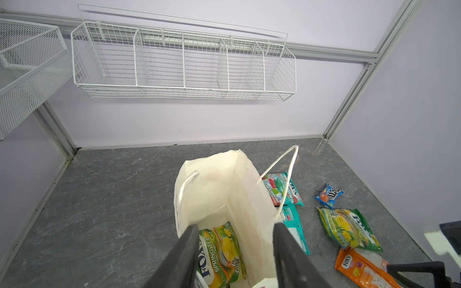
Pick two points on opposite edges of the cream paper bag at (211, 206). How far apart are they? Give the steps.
Actual size: about 16.1 cm
Opposite edges: (173, 200), (281, 218)
Size in pixels = sqrt((281 - 173)^2 + (218 - 200)^2) = 109 px
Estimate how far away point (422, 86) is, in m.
0.564
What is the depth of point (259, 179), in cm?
29.1
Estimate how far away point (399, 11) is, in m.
0.589
